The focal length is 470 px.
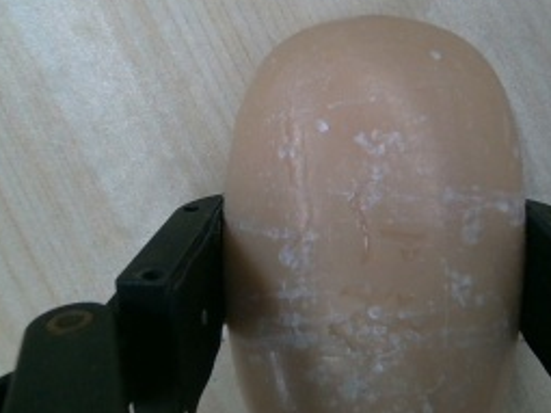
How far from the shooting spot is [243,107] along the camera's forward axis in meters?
0.081

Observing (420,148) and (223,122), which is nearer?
(420,148)

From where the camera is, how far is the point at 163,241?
77 millimetres

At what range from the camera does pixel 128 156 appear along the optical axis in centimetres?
11.0

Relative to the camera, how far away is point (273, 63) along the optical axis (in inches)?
3.11

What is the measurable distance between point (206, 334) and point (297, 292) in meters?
0.017

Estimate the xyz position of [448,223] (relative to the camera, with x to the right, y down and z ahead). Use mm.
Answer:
(26, 3, 69)

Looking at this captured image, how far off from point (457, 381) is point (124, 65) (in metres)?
0.093

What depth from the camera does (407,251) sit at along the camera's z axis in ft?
0.228

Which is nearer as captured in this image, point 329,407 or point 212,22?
point 329,407

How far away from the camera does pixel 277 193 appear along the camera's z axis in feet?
0.241

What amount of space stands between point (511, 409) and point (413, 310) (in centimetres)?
6.3

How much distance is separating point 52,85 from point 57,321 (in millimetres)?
64

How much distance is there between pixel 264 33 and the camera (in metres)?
0.103

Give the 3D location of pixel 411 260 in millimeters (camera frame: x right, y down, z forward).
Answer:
(21, 8, 70)

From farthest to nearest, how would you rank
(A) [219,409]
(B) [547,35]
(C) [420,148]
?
(A) [219,409] > (B) [547,35] > (C) [420,148]

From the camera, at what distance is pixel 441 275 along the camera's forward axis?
0.229 ft
